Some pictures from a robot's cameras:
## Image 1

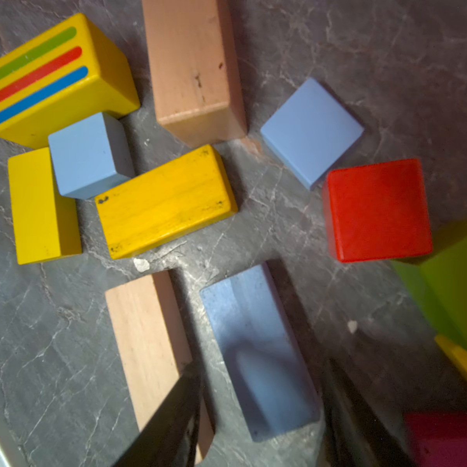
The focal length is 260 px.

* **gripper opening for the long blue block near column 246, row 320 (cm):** 3.0
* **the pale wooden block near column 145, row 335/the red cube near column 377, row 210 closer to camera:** red cube
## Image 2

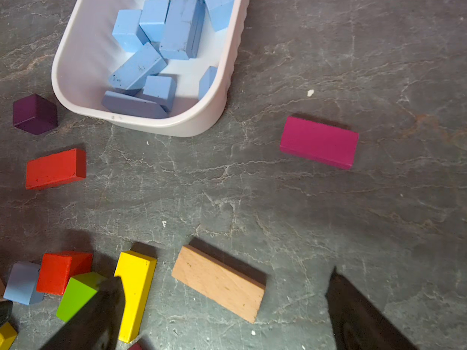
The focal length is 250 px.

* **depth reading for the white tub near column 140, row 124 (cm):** 19.7
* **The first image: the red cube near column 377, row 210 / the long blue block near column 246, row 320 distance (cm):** 6.2
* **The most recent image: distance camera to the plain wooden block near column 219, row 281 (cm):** 20.3
